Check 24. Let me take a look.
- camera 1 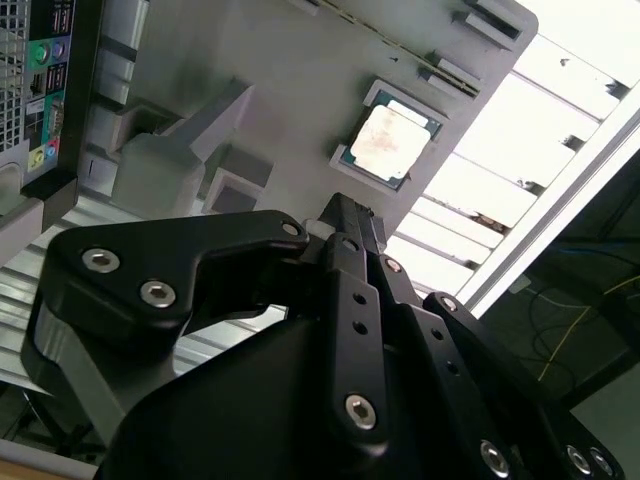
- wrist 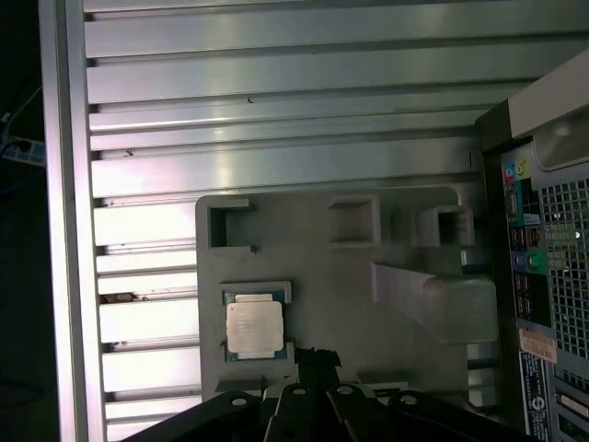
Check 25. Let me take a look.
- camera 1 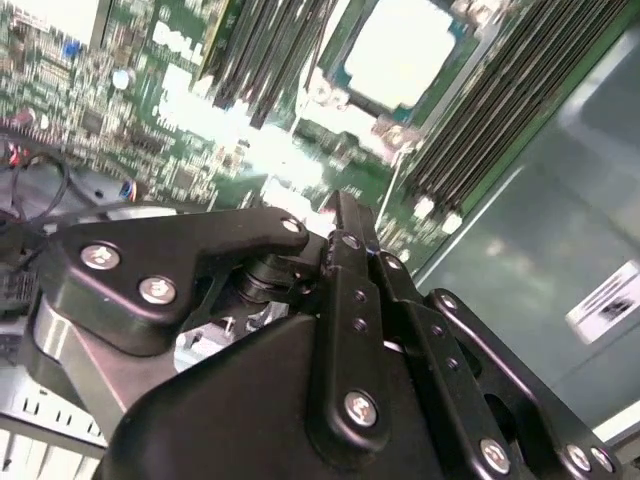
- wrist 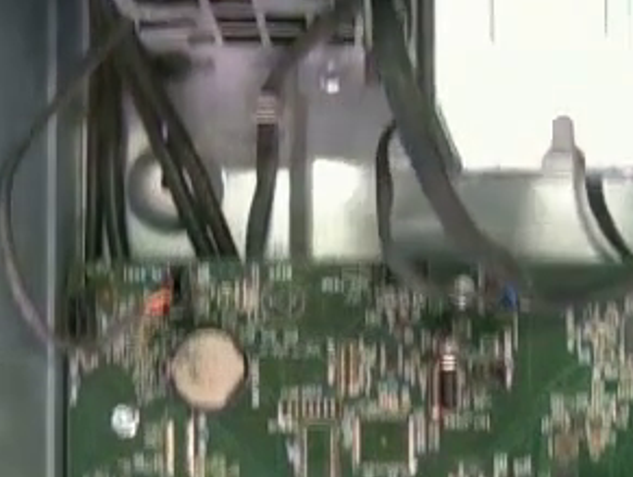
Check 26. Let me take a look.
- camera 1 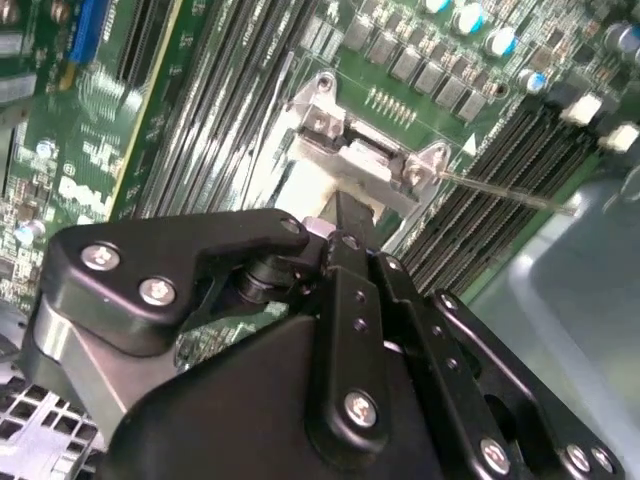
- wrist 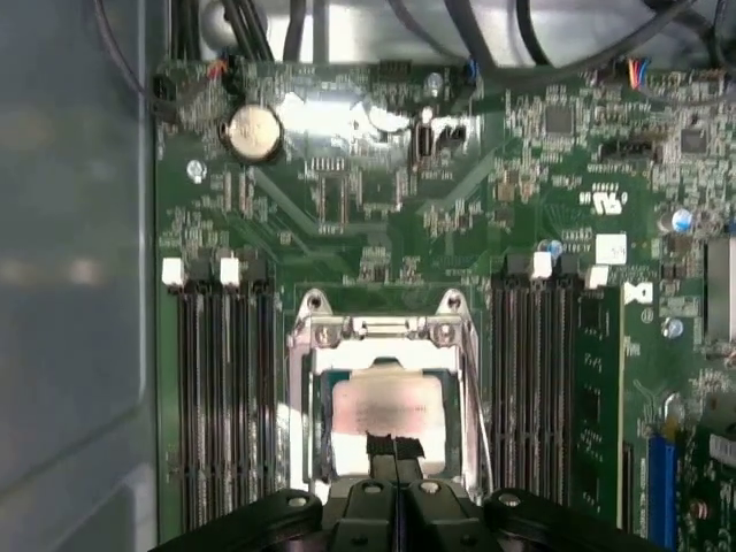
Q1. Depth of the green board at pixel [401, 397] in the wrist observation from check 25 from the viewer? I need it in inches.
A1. Roughly 9.5 inches from the viewpoint.

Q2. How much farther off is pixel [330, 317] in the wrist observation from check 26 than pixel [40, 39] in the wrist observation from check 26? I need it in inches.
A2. 2.5 inches, approximately.

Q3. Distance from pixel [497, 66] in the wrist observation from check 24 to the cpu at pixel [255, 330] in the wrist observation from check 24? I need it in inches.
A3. About 11.9 inches apart.

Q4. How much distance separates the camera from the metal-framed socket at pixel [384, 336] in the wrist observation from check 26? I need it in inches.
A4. It's about 7.1 inches away.

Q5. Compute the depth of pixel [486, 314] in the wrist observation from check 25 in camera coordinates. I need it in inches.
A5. Estimated at 9.6 inches.

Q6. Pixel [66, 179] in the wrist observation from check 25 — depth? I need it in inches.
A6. 10.1 inches, roughly.

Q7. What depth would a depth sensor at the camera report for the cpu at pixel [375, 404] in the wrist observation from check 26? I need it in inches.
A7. The camera is 7.0 inches from the cpu at pixel [375, 404] in the wrist observation from check 26.

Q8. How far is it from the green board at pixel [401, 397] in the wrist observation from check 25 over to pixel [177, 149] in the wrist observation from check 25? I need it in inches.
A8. It comes to 3.8 inches.

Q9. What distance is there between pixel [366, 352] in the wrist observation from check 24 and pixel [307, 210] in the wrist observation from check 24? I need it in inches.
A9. It's about 4.9 inches.

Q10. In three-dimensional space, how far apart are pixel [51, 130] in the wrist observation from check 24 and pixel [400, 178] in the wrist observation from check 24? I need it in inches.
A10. Estimated: 11.6 inches.

